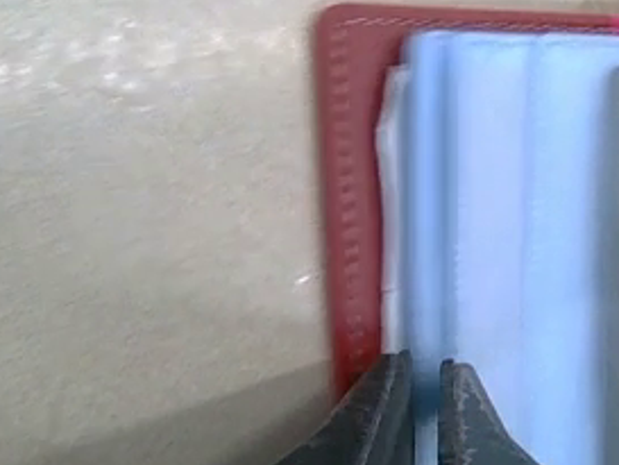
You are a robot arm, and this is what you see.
Estimate depth: the spot at pixel column 604, row 162. A rough figure will do. -> Its depth is about 151 mm.
In terms of depth, which comes first from the camera: the spot at pixel column 14, row 89 or the spot at pixel column 327, row 248? -> The nearer one is the spot at pixel column 14, row 89.
The spot at pixel column 17, row 144 closer than the spot at pixel column 436, row 87? -> yes
Report the depth value at the spot at pixel column 202, row 375. A rough figure will do. -> Looks like 139 mm.
What distance separates the spot at pixel column 207, row 345 from the camera? A rough figure will do. -> Around 139 mm.
